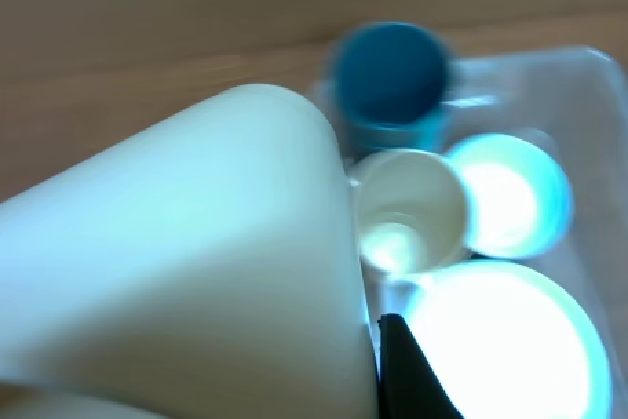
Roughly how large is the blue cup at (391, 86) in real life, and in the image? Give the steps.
True size ≈ 9.3 cm
Opposite edges: (389, 22), (393, 147)
Size in pixels = √((393 - 389)² + (147 - 22)²) = 125 px
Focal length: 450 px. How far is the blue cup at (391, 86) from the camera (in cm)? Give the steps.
Depth = focal length · true size / size in pixels = 450 · 9.3 / 125 = 33.5 cm
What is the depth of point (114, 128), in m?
0.54
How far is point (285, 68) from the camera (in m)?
0.57
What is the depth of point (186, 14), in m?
0.51
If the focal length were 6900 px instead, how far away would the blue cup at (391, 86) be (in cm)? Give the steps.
Depth = focal length · true size / size in pixels = 6900 · 9.3 / 125 = 513.4 cm
